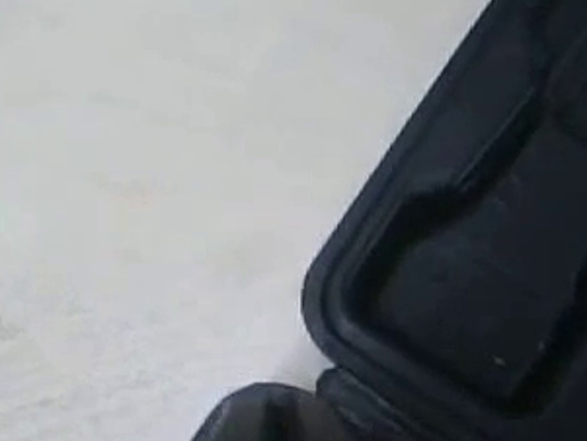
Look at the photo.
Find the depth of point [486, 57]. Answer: 8.1 inches
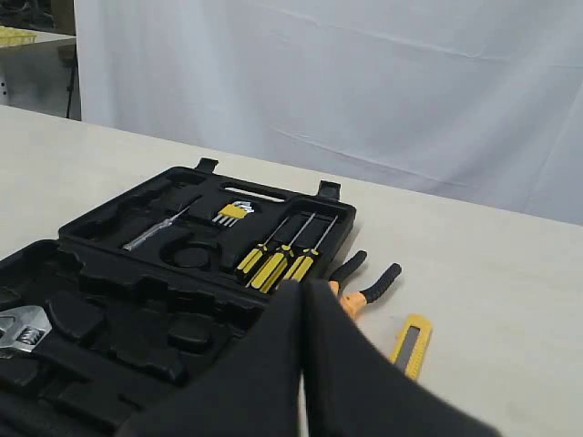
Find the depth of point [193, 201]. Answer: 22.7 inches
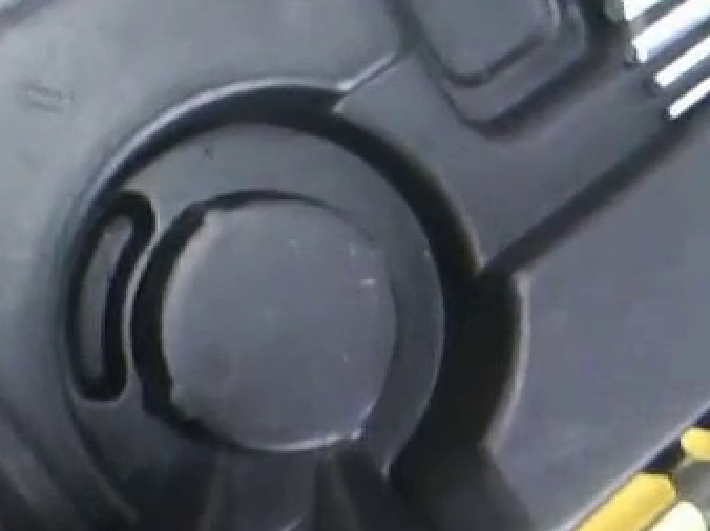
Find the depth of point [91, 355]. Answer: 4.0 inches
